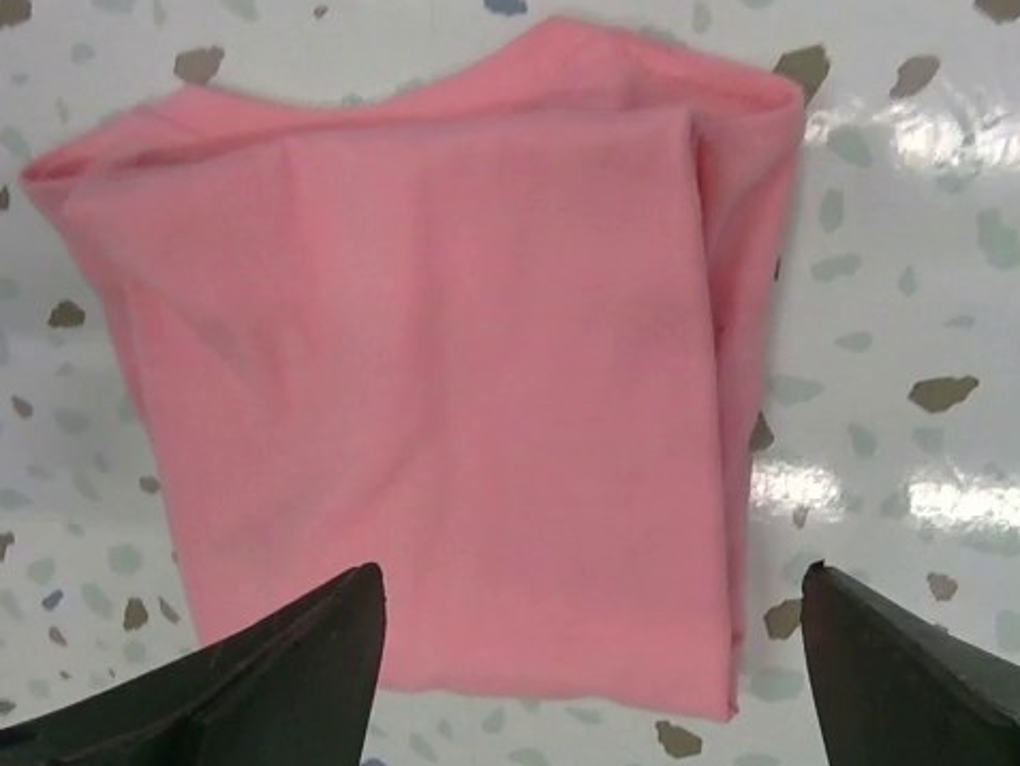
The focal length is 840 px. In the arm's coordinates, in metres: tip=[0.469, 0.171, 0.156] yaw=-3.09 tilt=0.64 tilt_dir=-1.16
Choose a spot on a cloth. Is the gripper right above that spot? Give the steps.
Cloth: at (437, 332)
Where the gripper would land: (691, 444)
Error right in the picture ≈ -0.081 m
Error up in the picture ≈ 0.032 m
Picture right, in the arm's axes = (cos(yaw), sin(yaw)) = (cos(-3.09), sin(-3.09)) = (-0.999, -0.052)
Picture up, in the arm's axes = (-sin(yaw), cos(yaw)) = (0.052, -0.999)
Move = error right × picture right + error up × picture up = -0.081 × (-0.999, -0.052) + 0.032 × (0.052, -0.999) = (0.083, -0.028) m
Goal = tip + move = (0.469, 0.171) + (0.083, -0.028) = (0.552, 0.143) m
Length of the move = √(0.083² + (-0.028)²) = 0.088 m
Lined up (within 0.02 m)? 0.088 ≥ 0.02, so no
